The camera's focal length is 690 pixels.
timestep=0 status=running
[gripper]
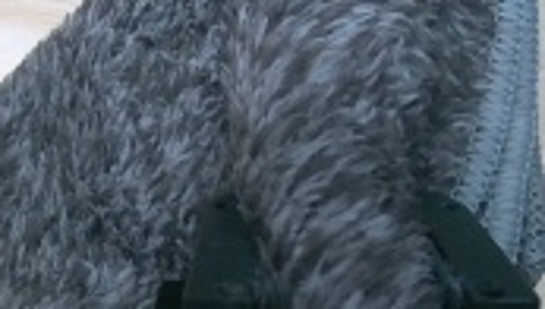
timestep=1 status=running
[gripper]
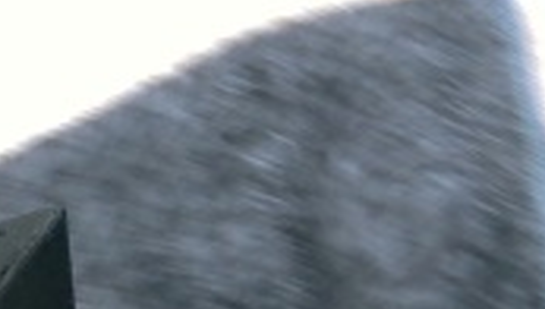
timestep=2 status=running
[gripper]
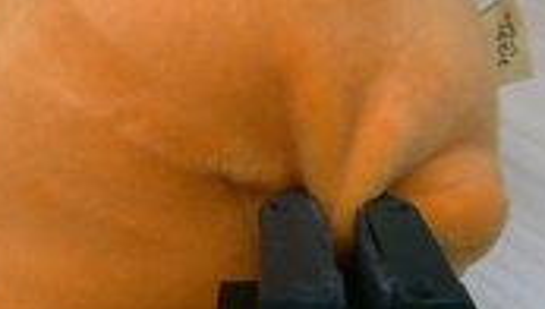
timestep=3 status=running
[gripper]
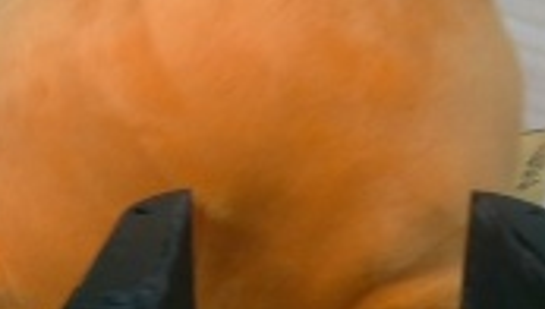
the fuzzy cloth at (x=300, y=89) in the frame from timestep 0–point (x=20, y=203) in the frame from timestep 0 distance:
0.063 m
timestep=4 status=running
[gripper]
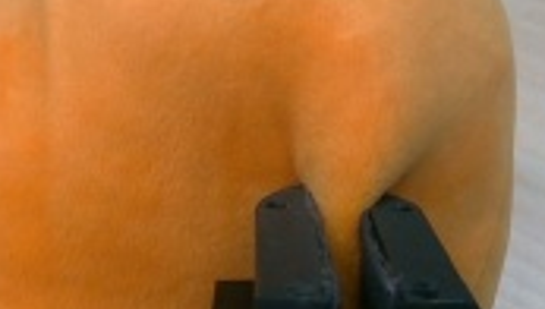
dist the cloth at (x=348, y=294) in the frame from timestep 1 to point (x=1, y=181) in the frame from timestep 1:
0.082 m
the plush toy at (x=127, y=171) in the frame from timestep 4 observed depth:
0.095 m
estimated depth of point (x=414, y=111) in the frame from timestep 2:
0.102 m
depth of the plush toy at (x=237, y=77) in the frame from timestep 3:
0.117 m
